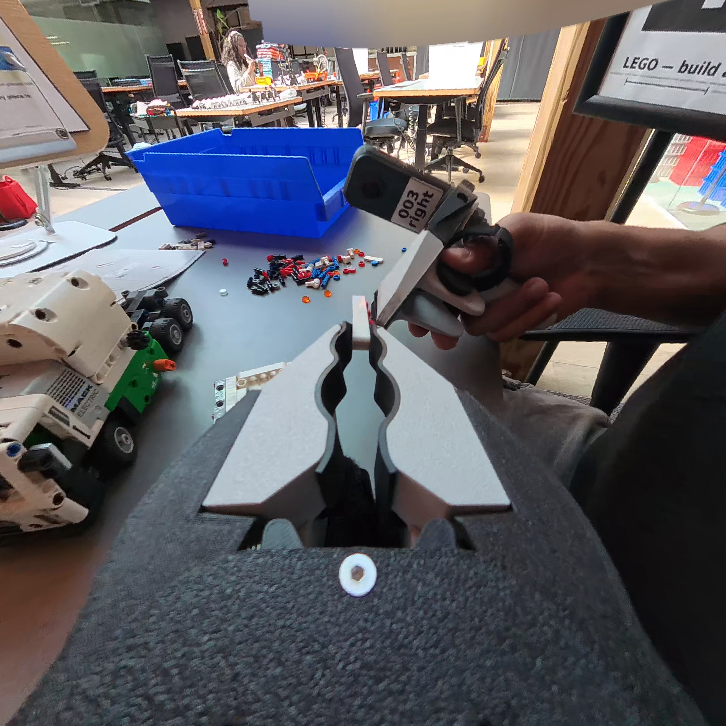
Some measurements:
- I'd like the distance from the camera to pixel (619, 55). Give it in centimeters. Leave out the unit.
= 42.2
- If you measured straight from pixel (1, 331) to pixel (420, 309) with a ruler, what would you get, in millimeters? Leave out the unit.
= 218
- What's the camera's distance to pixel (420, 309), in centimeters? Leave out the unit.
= 19.8
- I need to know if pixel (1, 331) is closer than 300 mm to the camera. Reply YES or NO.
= YES
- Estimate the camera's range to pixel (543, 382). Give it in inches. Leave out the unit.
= 46.7
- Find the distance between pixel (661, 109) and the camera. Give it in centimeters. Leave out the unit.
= 40.7
